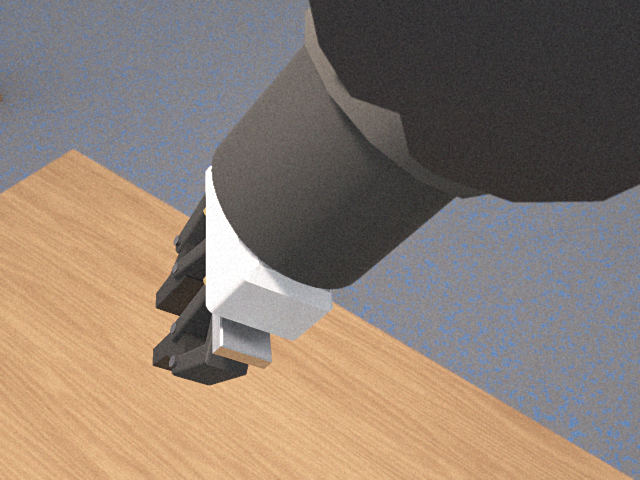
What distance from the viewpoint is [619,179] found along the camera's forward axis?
0.183 m

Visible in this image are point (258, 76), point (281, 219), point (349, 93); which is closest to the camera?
point (349, 93)

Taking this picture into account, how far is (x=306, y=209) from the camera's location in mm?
238

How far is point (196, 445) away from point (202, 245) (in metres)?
0.370

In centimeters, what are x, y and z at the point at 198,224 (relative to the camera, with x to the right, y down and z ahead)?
(-5.1, -0.6, 32.8)

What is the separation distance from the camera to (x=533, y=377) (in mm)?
1645

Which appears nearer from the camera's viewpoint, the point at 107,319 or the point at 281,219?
the point at 281,219

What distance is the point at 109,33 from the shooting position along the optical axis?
268.2 centimetres

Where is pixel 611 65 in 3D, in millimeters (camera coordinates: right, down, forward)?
(62, -37, 167)

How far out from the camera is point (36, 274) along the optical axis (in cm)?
77.6

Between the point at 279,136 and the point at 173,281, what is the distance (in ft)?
0.379

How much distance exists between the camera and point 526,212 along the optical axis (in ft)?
6.583

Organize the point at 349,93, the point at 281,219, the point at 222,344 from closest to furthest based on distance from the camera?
1. the point at 349,93
2. the point at 281,219
3. the point at 222,344

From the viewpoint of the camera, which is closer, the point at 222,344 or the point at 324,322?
the point at 222,344

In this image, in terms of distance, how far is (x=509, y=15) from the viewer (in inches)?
6.78

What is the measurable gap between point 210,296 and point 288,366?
1.432 ft

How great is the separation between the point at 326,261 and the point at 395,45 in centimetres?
8.1

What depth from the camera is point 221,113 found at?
233.8 cm

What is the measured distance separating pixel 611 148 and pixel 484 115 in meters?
0.031

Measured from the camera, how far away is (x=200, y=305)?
29.3 cm

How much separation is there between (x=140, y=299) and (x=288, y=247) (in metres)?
0.531

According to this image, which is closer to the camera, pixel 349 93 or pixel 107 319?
pixel 349 93

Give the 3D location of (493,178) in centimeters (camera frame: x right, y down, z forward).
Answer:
(4.5, -1.6, 20.3)
